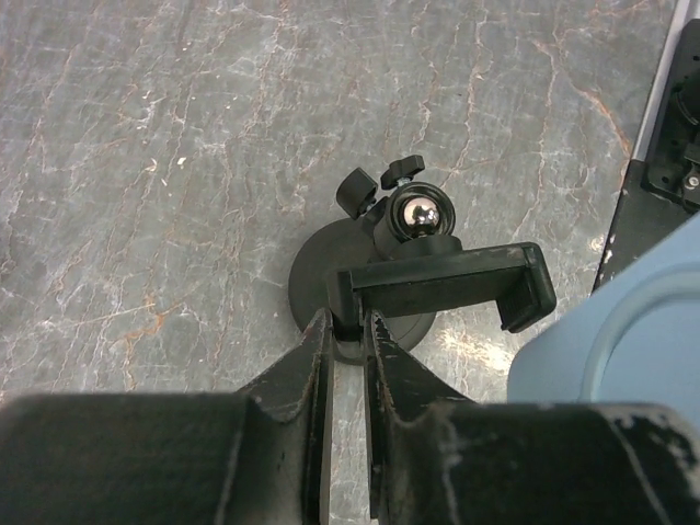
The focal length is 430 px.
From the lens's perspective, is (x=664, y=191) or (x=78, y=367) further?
(x=664, y=191)

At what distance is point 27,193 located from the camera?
35.1 centimetres

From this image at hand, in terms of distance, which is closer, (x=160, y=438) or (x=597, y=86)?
(x=160, y=438)

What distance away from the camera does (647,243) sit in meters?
0.349

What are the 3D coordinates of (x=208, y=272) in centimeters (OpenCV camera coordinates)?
(-11.0, 0.8, 33.5)

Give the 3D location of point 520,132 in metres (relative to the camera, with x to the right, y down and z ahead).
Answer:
(0.152, -0.116, 0.380)

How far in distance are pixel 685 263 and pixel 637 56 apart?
42.5 centimetres

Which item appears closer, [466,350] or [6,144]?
[466,350]

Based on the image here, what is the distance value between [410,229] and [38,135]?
369 millimetres

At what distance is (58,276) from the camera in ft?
1.088

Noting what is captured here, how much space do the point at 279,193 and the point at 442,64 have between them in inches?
7.78

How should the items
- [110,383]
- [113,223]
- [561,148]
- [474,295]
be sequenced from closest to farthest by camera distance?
[474,295]
[110,383]
[113,223]
[561,148]

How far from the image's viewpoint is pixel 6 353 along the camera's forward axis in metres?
0.314

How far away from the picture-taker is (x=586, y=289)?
0.338m

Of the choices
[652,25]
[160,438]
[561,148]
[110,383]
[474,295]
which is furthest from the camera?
[652,25]

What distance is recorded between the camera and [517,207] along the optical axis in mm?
358

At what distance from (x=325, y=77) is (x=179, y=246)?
0.199 metres

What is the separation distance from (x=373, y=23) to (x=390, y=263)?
0.355 metres

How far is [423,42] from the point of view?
406 mm

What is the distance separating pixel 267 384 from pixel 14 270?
34.8 cm

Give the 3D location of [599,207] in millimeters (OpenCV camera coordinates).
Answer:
(212, -47, 359)

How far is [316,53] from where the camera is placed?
1.311ft

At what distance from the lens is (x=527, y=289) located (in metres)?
0.145
